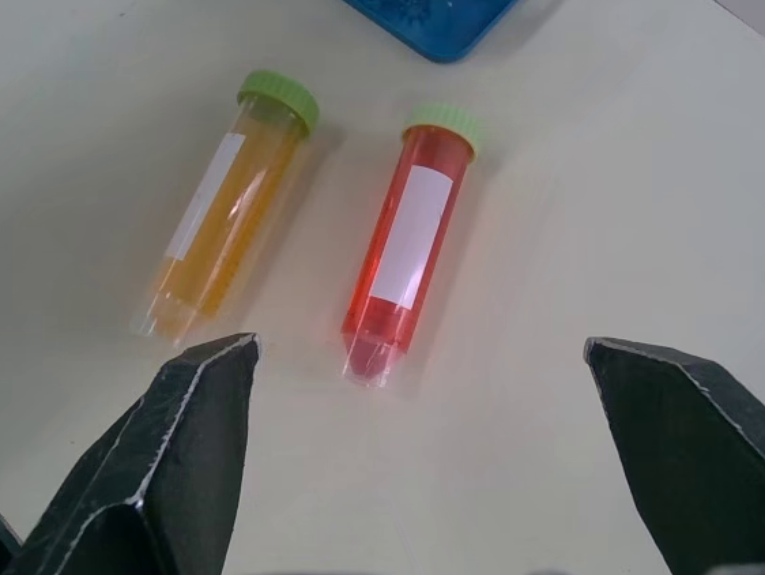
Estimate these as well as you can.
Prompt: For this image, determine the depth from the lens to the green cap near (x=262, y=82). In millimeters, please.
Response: The camera is 224 mm from the green cap near (x=262, y=82).

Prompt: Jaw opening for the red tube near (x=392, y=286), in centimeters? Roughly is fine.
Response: 3 cm

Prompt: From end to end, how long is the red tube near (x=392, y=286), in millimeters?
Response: around 109 mm

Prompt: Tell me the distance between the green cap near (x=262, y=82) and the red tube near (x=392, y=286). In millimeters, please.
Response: That's roughly 103 mm.

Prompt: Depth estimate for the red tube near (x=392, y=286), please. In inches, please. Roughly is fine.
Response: Roughly 8 in.

